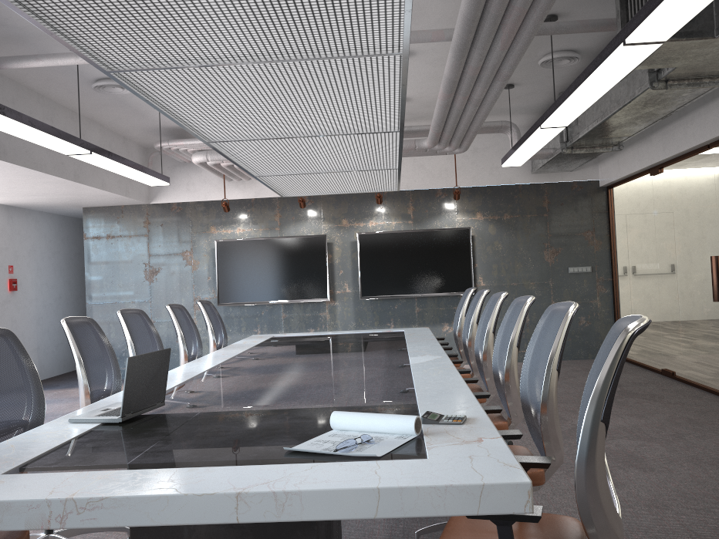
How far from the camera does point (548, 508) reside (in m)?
3.78

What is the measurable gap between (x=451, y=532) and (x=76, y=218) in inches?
429

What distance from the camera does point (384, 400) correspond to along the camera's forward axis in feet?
10.4

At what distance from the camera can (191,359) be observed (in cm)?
607

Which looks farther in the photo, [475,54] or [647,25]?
[475,54]

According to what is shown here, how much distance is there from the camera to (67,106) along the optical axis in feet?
24.6

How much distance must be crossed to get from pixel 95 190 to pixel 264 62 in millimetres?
6112

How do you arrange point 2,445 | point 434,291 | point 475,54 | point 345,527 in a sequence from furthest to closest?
point 434,291 > point 475,54 > point 345,527 > point 2,445

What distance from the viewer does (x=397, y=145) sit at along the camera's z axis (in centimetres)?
520

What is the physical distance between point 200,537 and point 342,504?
0.67 meters

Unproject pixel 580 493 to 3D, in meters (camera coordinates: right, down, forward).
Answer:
(0.62, 0.63, 1.94)

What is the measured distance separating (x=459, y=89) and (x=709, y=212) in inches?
116

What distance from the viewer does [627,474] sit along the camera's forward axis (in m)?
4.32

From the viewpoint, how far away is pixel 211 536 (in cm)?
227

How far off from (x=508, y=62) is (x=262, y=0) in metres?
2.91

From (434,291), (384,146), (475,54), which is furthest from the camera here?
(434,291)

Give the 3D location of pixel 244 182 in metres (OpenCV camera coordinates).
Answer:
(-1.68, -1.27, 9.95)

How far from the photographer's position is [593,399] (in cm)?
192

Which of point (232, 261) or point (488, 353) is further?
point (232, 261)

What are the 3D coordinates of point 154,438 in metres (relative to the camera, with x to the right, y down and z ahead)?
(-0.78, 0.65, 2.63)

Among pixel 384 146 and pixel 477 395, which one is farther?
pixel 384 146

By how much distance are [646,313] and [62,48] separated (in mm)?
7071

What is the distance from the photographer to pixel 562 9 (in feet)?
17.5
